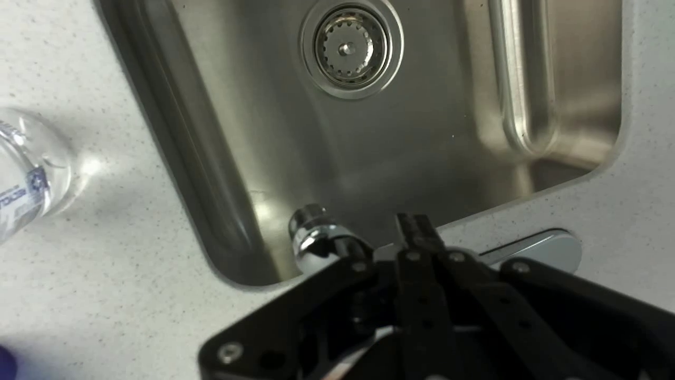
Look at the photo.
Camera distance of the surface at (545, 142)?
The camera is 45.7 centimeters from the surface at (545, 142).
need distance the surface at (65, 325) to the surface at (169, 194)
Estimated: 12.9 centimeters.
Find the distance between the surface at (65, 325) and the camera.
Roughly 28.8 centimeters.
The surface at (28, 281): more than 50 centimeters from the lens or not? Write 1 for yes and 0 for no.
0
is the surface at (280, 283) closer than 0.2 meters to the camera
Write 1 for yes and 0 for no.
0
